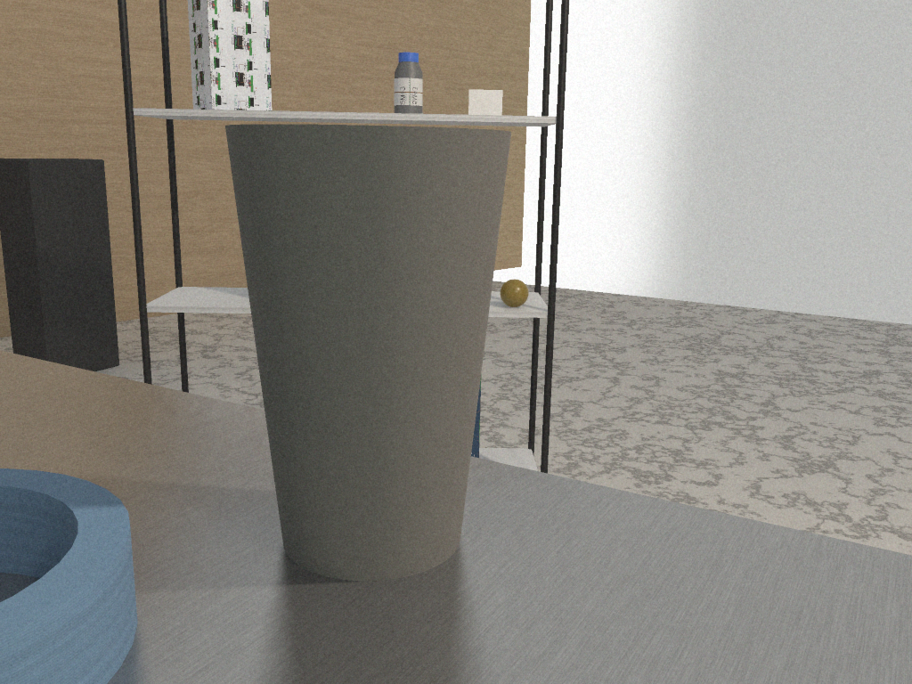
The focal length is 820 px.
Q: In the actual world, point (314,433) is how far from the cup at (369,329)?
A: 31 millimeters
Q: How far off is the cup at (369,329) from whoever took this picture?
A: 189 millimeters
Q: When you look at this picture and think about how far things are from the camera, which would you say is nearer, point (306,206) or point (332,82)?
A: point (306,206)
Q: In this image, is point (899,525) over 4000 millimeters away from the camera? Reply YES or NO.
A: NO
